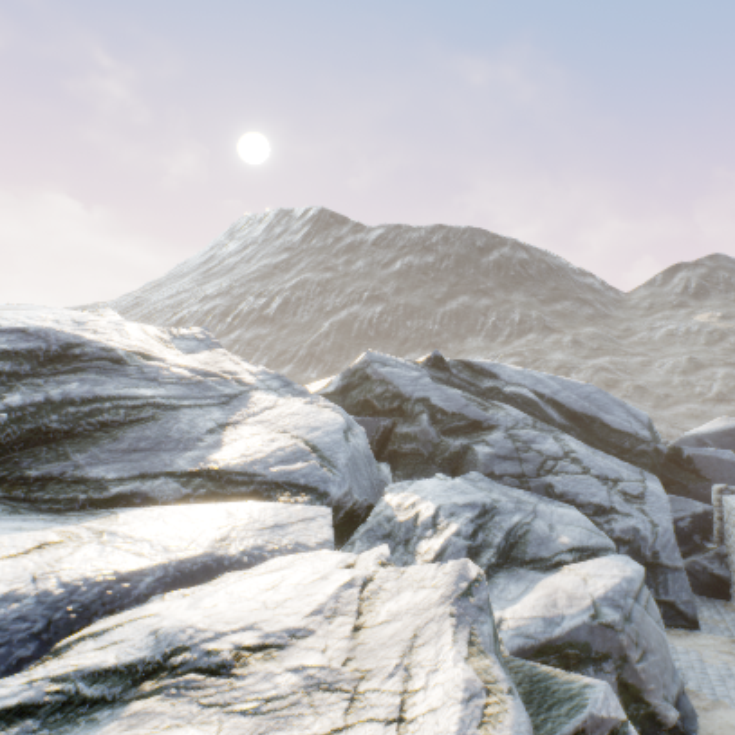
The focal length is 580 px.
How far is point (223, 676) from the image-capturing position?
454 cm

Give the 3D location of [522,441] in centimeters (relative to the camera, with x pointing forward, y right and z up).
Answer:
(1850, 505, -234)

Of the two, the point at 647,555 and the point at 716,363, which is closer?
the point at 647,555

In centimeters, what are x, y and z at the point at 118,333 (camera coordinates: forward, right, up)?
(1529, -617, 94)

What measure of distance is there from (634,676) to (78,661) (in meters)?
8.03

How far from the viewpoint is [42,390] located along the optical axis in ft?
37.9

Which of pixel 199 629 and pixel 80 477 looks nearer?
pixel 199 629

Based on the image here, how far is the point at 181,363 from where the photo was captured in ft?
49.0

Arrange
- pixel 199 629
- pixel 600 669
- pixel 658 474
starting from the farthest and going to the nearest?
pixel 658 474 → pixel 600 669 → pixel 199 629

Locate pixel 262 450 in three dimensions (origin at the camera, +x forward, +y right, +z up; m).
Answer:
(11.97, -1.99, -1.58)

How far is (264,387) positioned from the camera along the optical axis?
51.2 feet

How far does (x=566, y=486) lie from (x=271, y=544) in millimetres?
11006

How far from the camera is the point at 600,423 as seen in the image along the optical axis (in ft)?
69.1

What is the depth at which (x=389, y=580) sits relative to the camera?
5646 mm

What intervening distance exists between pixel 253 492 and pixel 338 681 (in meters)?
6.51

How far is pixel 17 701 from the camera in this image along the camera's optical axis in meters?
4.73

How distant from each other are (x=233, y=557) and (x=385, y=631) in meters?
3.19

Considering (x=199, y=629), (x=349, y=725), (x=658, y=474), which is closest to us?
(x=349, y=725)

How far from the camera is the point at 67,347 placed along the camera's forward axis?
12.9 m

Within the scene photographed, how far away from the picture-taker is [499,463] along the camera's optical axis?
17123mm

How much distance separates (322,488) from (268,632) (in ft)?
19.5

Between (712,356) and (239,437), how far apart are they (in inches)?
3080

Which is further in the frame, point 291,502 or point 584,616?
point 291,502
